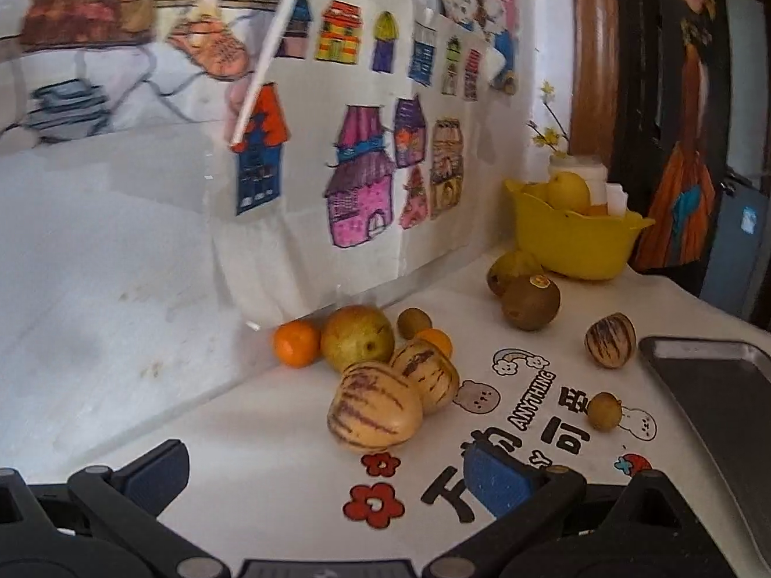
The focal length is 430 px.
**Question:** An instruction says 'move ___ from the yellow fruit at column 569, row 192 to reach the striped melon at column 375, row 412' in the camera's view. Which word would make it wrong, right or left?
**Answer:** right

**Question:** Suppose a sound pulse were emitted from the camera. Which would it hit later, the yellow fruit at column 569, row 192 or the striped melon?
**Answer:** the yellow fruit

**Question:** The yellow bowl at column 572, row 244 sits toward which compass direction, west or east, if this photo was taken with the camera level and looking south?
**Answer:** west

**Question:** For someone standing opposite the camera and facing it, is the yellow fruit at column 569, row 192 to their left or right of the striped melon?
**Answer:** left

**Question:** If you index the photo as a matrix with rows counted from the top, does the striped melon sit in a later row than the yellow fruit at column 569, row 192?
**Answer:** yes

